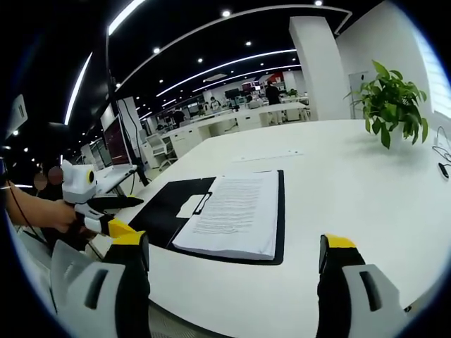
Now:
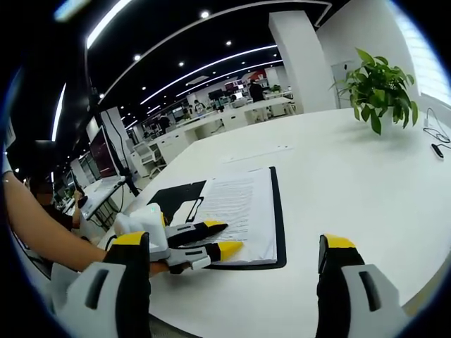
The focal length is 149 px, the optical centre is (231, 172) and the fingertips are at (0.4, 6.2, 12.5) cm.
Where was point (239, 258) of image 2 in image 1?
[239, 252]
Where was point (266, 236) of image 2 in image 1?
[266, 234]
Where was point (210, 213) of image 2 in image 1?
[216, 208]
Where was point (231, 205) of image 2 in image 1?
[237, 203]
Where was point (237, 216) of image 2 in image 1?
[242, 213]
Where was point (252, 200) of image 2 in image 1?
[258, 199]
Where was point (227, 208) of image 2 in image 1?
[233, 205]
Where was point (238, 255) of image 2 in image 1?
[239, 249]
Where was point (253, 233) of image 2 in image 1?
[255, 229]
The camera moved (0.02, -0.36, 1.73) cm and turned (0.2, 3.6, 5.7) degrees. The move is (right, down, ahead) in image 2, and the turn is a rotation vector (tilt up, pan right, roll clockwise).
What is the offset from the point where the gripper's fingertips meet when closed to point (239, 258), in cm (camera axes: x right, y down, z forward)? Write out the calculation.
Same point in image 1: (239, 252)
Lens distortion: too large to triangulate
Estimated depth ≈ 21.6 cm
Right of the camera ≈ 1.3 cm
Down from the camera ≈ 14.0 cm
Offset = (right, down, depth) - fingertips = (1.3, 14.0, 21.6) - (0.4, 6.2, 12.5) = (0.9, 7.8, 9.1) cm
Between the fingers? no
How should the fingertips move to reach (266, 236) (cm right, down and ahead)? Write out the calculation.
Same point in image 1: (266, 234)
Lens distortion: small
Corrected for the turn = (266, 234) rotated by (-0.2, -3.6, -5.7) degrees = (262, 230)
Parallax in y = 230 - 236 = -6 px, too small to triangulate
Estimated depth ≈ 23.7 cm
Right of the camera ≈ 6.0 cm
Down from the camera ≈ 11.1 cm
Offset = (right, down, depth) - fingertips = (6.0, 11.1, 23.7) - (0.4, 6.2, 12.5) = (5.6, 4.9, 11.2) cm
Between the fingers? no
